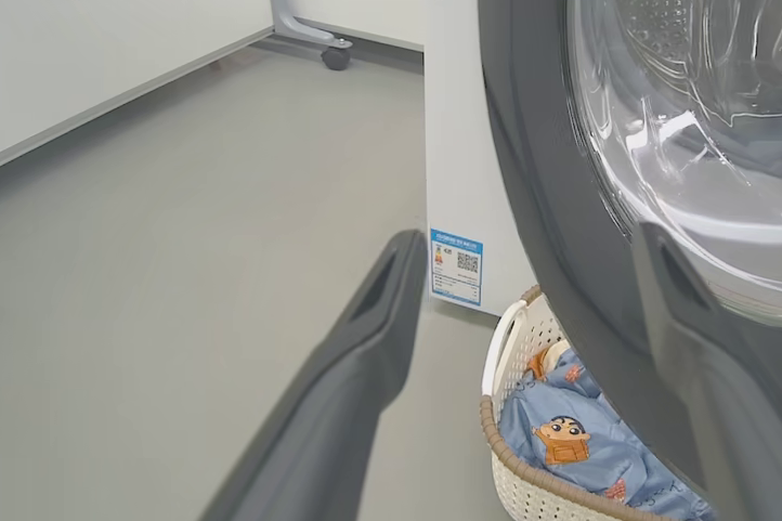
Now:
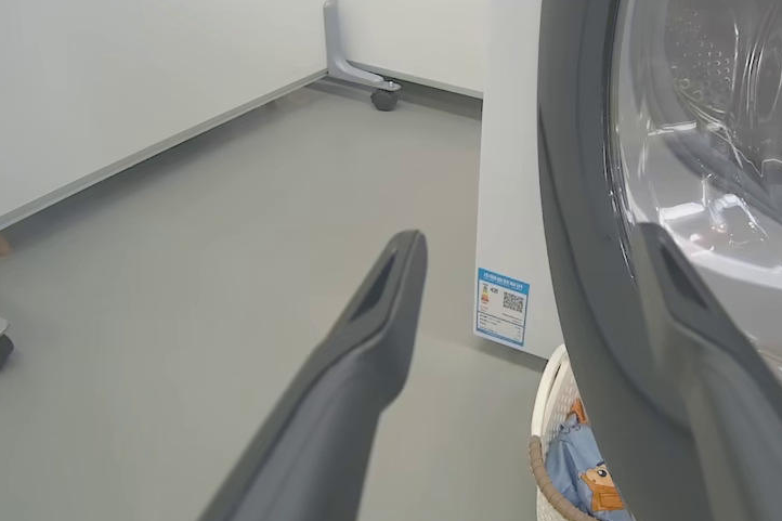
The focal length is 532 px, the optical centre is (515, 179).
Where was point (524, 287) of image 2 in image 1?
[478, 247]
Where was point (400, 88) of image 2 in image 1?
[351, 45]
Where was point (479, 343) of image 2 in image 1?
[436, 305]
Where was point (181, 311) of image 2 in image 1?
[123, 284]
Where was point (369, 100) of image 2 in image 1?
[320, 58]
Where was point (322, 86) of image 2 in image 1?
[268, 44]
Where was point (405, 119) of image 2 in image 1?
[358, 78]
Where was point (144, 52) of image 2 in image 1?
[67, 11]
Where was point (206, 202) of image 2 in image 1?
[147, 169]
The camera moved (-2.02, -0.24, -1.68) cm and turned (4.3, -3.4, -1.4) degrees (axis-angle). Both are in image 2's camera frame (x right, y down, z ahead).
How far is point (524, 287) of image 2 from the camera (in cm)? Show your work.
Same point in image 1: (478, 247)
Lens distortion: small
Without the rotation = (478, 247) rotated by (-4.3, 3.4, 1.4) degrees = (507, 287)
Disparity in x = 507 - 524 = -17 px
Pixels from centre = 507 - 515 = -8 px
Depth = (focal length * move right - pixels from centre * move ahead) / disparity = (532 * (-2.02) - (-8) * (-1.68)) / (-17) = (-1074.64 - 13.44) / (-17) = -1088.08 / (-17) = 64.0 cm
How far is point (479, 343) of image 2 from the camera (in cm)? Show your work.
Same point in image 1: (436, 305)
Lens distortion: small
Without the rotation = (436, 305) rotated by (-4.3, 3.4, 1.4) degrees = (463, 345)
Disparity in x = 463 - 479 = -16 px
Pixels from centre = 463 - 515 = -52 px
Depth = (focal length * move right - pixels from centre * move ahead) / disparity = (532 * (-2.02) - (-52) * (-1.68)) / (-16) = (-1074.64 - 87.36) / (-16) = -1162 / (-16) = 72.6 cm
